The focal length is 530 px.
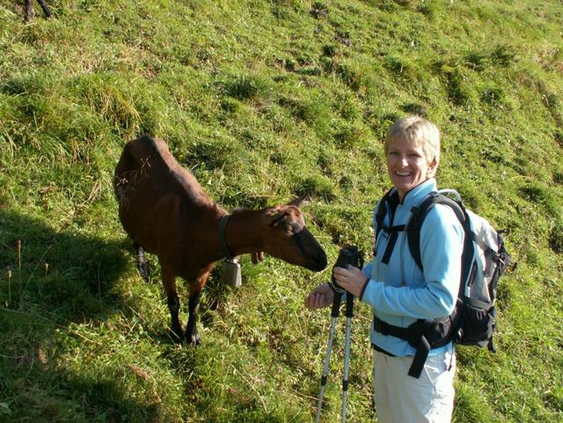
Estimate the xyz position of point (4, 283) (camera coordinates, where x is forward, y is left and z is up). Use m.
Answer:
(4.21, 2.20, -0.57)

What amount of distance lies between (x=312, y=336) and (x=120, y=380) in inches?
83.3

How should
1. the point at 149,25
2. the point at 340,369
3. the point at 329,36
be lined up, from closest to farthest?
the point at 340,369 < the point at 149,25 < the point at 329,36

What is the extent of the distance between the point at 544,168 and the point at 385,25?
15.9 ft

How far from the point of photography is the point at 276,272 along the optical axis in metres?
5.62

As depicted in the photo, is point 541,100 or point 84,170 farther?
point 541,100

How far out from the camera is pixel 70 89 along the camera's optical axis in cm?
610

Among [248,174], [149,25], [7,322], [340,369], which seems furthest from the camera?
[149,25]

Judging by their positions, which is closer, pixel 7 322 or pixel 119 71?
pixel 7 322

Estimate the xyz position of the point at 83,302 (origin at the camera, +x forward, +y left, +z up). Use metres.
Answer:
(4.39, 1.65, -0.76)

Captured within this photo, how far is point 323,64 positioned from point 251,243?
264 inches

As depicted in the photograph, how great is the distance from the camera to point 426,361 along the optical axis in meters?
2.77

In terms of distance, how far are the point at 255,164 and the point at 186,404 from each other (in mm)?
3555

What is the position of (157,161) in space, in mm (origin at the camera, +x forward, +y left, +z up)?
(5156, 1205, 485)

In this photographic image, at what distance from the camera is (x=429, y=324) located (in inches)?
108

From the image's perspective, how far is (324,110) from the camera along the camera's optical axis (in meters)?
8.59

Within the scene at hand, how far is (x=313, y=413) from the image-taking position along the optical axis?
15.1 feet

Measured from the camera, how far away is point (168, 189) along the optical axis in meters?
4.85

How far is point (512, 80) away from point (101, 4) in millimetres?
9377

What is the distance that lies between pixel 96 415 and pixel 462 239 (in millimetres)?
2710

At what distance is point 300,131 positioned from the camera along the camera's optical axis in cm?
807

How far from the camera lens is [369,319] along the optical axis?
5.76 meters

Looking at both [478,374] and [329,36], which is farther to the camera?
[329,36]
